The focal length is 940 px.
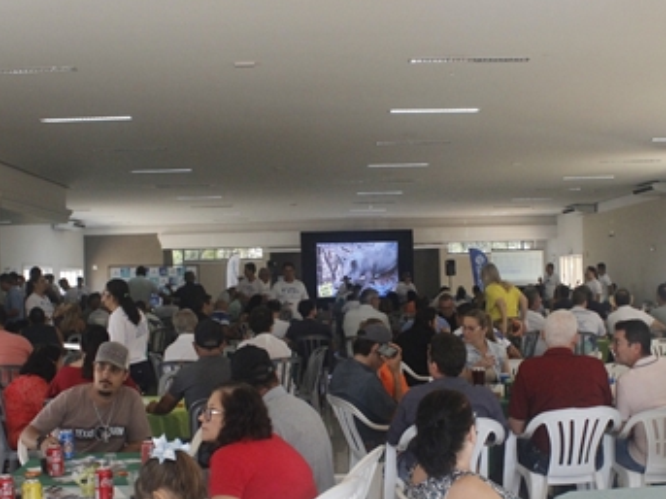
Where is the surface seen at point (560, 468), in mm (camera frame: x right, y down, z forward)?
(1080, 1042, 4424)

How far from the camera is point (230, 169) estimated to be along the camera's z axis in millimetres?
12127

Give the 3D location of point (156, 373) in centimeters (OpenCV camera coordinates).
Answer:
(-151, 107, 806)

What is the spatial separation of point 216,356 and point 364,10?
203cm

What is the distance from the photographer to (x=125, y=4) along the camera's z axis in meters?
4.95

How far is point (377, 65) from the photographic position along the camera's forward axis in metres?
6.46

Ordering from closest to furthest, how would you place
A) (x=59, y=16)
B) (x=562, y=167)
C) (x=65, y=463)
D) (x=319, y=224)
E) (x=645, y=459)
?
1. (x=65, y=463)
2. (x=645, y=459)
3. (x=59, y=16)
4. (x=562, y=167)
5. (x=319, y=224)

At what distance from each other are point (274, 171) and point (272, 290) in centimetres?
167

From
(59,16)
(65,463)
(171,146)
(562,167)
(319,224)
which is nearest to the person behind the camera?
(65,463)

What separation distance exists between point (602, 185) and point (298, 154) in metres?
6.92

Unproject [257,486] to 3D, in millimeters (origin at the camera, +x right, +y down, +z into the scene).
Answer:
(-226, 706, 2787)

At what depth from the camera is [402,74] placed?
22.2 feet

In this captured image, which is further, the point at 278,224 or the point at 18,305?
the point at 278,224

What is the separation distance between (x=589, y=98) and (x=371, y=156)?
3.73 meters

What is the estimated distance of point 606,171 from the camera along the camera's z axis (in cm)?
1370

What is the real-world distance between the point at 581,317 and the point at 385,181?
21.1 ft

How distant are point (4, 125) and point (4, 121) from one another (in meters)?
0.21

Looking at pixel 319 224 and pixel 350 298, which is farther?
pixel 319 224

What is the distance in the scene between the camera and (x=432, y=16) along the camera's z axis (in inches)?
208

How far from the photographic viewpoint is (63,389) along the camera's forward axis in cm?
457

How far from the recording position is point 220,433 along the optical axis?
9.42 ft

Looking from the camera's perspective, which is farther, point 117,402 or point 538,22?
point 538,22

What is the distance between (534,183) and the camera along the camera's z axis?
15.2 m
